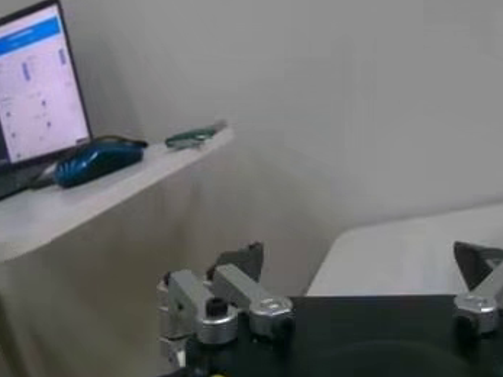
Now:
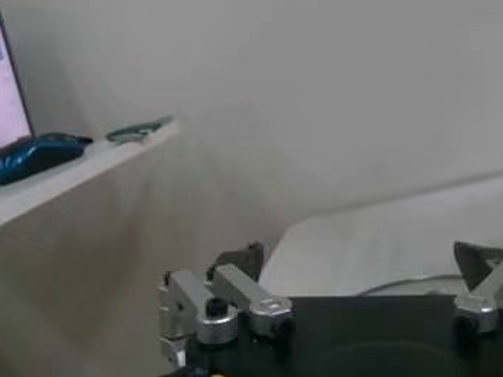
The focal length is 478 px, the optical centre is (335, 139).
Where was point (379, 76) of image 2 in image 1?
[434, 85]
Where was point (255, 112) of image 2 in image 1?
[306, 119]
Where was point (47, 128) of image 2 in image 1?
[104, 130]
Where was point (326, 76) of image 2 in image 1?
[380, 84]
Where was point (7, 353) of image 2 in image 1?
[59, 346]
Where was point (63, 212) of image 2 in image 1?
[115, 213]
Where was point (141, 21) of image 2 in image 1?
[196, 27]
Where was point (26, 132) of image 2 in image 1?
[85, 134]
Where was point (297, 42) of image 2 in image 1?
[351, 50]
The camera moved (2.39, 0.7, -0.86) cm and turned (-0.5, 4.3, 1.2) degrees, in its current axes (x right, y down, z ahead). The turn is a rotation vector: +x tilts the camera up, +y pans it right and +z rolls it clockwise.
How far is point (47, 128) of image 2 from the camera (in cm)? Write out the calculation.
Match in image 1: (104, 130)
Lens distortion: small
Without the rotation = (104, 130) rotated by (0.5, -4.3, -1.2) degrees = (58, 131)
Parallax in x = 58 - 47 = 11 px
Pixels from centre = 58 - 335 = -277 px
Depth = (focal length × move right - pixels from centre × move ahead) / parallax = (478 × 2.39 - (-277) × (-0.86)) / 11 = (1142.42 - 238.22) / 11 = 904.2 / 11 = 82.2 cm
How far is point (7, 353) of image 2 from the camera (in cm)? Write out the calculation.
Match in image 1: (59, 346)
Lens distortion: small
Without the rotation = (59, 346) rotated by (0.5, -4.3, -1.2) degrees = (15, 357)
Parallax in x = 15 - 7 = 8 px, too small to triangulate
Estimated depth ≈ 99.7 cm
